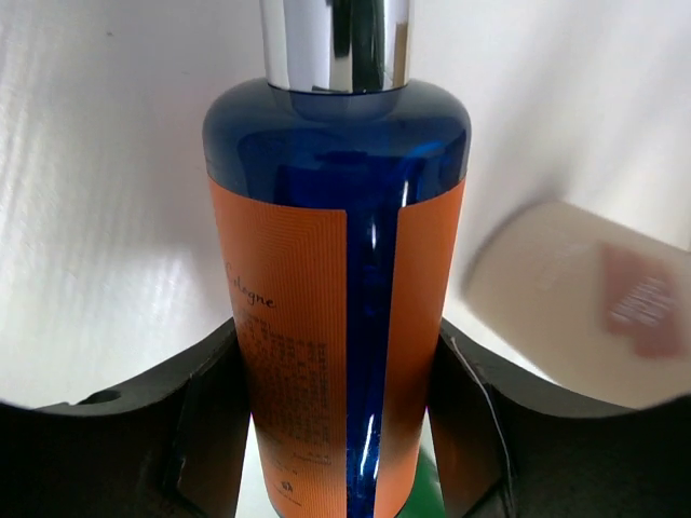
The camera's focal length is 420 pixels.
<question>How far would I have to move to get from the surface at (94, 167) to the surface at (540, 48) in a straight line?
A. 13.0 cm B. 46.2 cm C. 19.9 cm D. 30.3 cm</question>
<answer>C. 19.9 cm</answer>
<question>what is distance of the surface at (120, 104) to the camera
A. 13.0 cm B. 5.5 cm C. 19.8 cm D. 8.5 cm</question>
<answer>A. 13.0 cm</answer>
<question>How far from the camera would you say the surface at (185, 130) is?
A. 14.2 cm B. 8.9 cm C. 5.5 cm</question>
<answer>A. 14.2 cm</answer>
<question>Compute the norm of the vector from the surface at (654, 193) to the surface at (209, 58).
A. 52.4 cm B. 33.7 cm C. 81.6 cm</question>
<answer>B. 33.7 cm</answer>
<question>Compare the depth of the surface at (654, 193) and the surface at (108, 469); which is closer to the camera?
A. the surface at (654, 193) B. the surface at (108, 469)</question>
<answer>B. the surface at (108, 469)</answer>
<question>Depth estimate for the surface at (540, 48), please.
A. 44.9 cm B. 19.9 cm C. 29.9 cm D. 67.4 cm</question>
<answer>B. 19.9 cm</answer>
